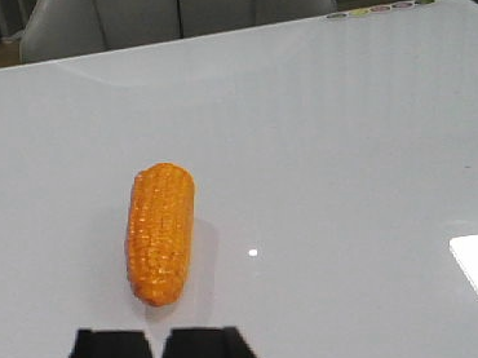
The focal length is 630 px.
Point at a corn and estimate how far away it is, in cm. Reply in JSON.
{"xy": [159, 225], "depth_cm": 40.0}
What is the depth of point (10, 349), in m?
0.384
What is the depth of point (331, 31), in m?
0.796
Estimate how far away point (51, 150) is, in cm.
62.6
